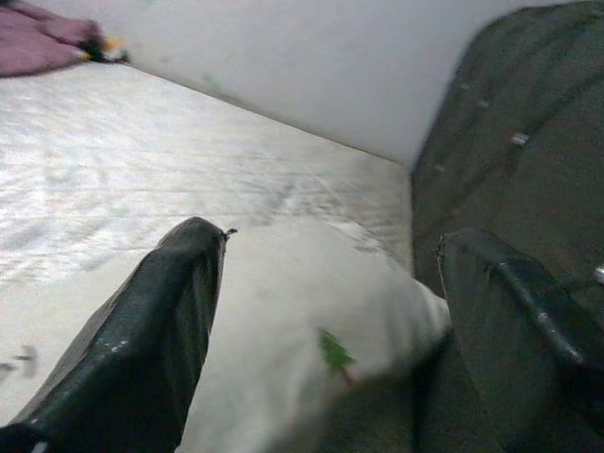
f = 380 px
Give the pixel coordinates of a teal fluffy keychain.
No teal fluffy keychain visible.
Which lies at the greater depth: the spot at pixel <272, 156> or the spot at pixel <214, 212>?
The spot at pixel <272, 156>.
